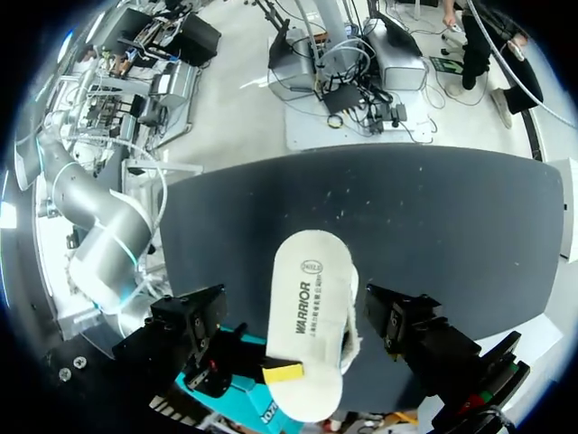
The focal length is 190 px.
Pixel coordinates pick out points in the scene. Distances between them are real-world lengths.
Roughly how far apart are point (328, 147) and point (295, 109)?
299mm

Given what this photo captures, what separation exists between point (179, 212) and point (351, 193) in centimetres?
43.5

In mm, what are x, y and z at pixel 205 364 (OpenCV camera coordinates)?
(-90, 147, 139)

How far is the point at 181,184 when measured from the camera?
0.44m

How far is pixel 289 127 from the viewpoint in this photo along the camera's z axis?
98.9cm

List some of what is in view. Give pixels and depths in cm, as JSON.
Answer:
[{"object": "insole", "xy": [307, 299], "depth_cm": 15.0}]

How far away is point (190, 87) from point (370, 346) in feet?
7.01

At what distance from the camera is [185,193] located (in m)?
0.44

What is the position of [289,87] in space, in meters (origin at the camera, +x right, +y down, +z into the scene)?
(-0.022, -0.689, 0.804)

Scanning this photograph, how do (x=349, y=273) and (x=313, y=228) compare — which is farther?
(x=313, y=228)

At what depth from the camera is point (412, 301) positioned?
67 millimetres

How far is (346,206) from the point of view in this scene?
0.29 m

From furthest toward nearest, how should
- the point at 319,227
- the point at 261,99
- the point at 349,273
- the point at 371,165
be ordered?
1. the point at 261,99
2. the point at 319,227
3. the point at 371,165
4. the point at 349,273

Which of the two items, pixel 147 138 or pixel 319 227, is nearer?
pixel 319 227

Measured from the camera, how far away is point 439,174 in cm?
22.9

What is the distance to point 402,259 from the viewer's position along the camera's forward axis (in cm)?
26.7

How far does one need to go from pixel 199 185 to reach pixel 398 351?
1.530 ft

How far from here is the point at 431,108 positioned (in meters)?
0.71
